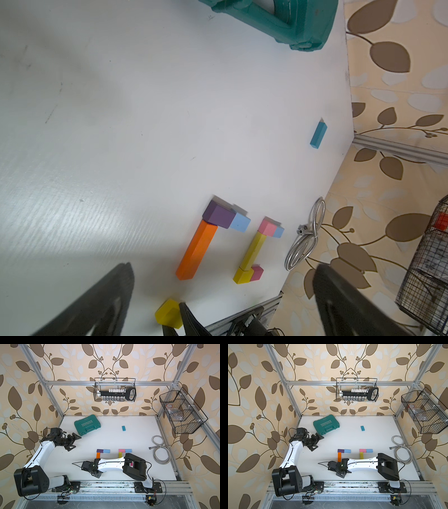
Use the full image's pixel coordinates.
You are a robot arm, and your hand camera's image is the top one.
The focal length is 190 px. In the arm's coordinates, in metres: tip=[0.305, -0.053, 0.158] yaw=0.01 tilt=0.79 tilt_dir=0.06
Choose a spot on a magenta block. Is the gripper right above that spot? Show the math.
Magenta block: pixel (257, 272)
Where the gripper would land: (121, 175)
Offset right in the image: about 0.251 m
Offset up in the image: about -0.349 m
Image right, in the arm's axes = (cos(yaw), sin(yaw)) = (cos(0.01), sin(0.01)) = (1.000, 0.010)
Image up, in the arm's axes = (-sin(yaw), cos(yaw)) = (-0.010, 1.000)
Move = offset right * image right + offset up * image up = 0.251 * (1.000, 0.010) + (-0.349) * (-0.010, 1.000) = (0.254, -0.346) m
Target = tip + move = (0.305, -0.053) + (0.254, -0.346) = (0.559, -0.399) m
Length of the move = sqrt(0.254^2 + (-0.346)^2) = 0.429 m
Lined up (within 0.02 m)? 0.429 >= 0.02, so no
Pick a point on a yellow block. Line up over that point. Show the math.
Yellow block: pixel (170, 315)
Where the gripper would land: (121, 175)
Offset right in the image: about 0.018 m
Offset up in the image: about -0.230 m
Image right, in the arm's axes = (cos(yaw), sin(yaw)) = (cos(0.01), sin(0.01)) = (1.000, 0.010)
Image up, in the arm's axes = (-sin(yaw), cos(yaw)) = (-0.010, 1.000)
Move = offset right * image right + offset up * image up = 0.018 * (1.000, 0.010) + (-0.230) * (-0.010, 1.000) = (0.020, -0.230) m
Target = tip + move = (0.305, -0.053) + (0.020, -0.230) = (0.325, -0.283) m
Length of the move = sqrt(0.020^2 + (-0.230)^2) = 0.231 m
Lined up to begin with (within 0.02 m)? 0.231 >= 0.02, so no
